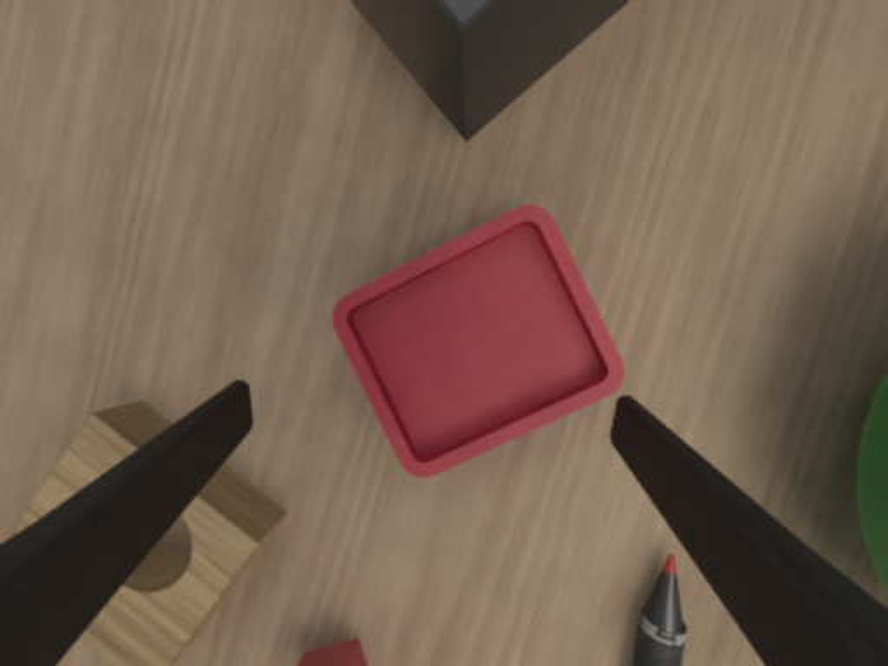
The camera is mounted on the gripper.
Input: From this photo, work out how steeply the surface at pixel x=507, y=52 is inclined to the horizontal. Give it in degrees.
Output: 90 degrees
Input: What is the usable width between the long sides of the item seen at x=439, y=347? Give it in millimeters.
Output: 54 mm
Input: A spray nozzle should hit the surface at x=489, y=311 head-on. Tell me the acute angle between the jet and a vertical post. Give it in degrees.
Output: 0 degrees
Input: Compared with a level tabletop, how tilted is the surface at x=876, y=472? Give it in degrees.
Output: 68 degrees
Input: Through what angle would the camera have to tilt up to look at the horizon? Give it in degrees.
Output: 85 degrees
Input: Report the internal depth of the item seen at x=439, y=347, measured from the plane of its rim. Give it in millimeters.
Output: 8 mm
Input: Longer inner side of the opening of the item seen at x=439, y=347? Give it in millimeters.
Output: 66 mm
